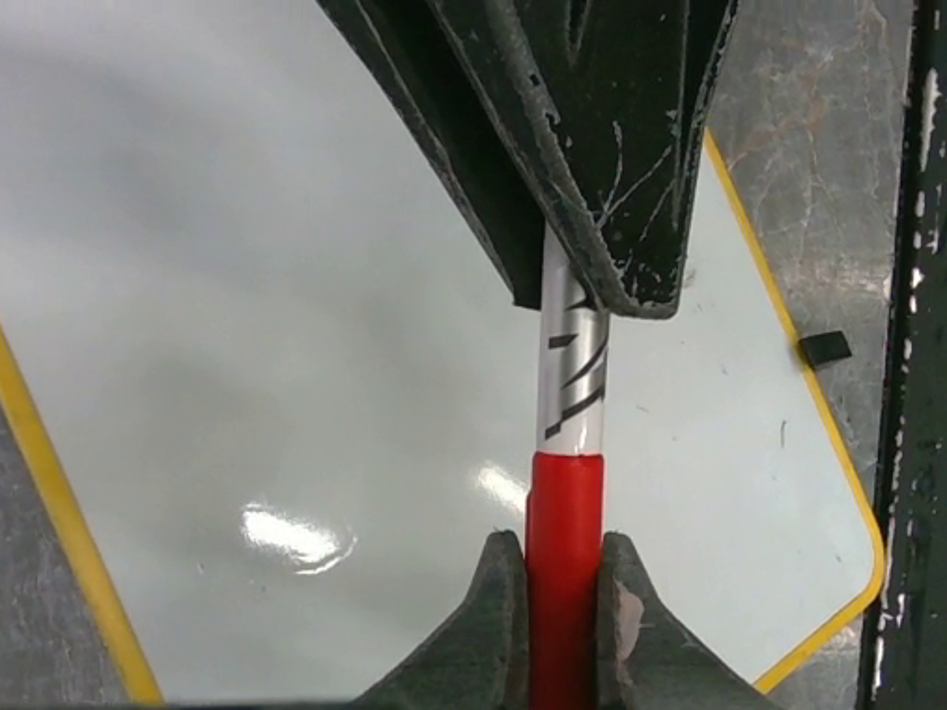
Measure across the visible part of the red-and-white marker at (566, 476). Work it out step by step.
Physical size ≈ 1.1 cm
Opposite edges: (533, 476), (604, 478)
Apparent size = √((604 − 533)² + (478 − 476)²) = 71 px
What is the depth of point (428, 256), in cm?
24.7
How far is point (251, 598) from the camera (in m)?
0.198
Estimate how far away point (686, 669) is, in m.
0.085
